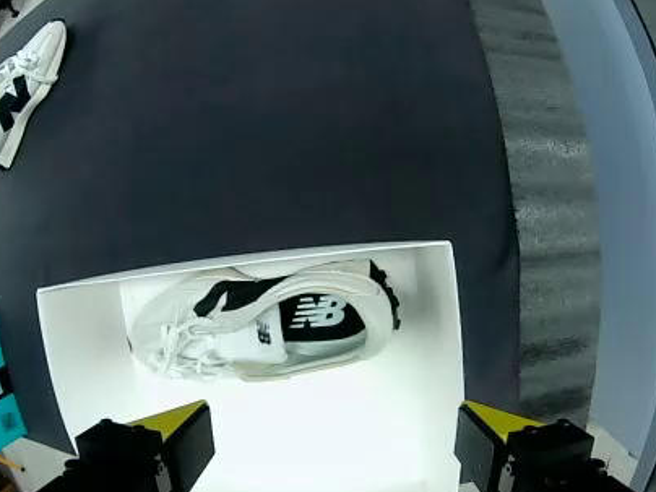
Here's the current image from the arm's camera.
**Question:** If you index the photo as a matrix with rows counted from the top, does the shoebox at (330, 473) sit in an earlier row than the shoe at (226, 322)? Format: JSON
**Answer:** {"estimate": "no"}

**Question:** Where would the shoe land, bottom or top, once the image is given a quarter-turn clockwise? Format: JSON
**Answer:** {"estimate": "top"}

**Question:** From the camera, which is not to the right of the other, the shoe or the shoebox? Format: JSON
**Answer:** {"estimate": "the shoe"}

**Question:** Which has less clearance from the photo's top edge, the shoebox or the shoe? Format: JSON
**Answer:** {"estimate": "the shoe"}

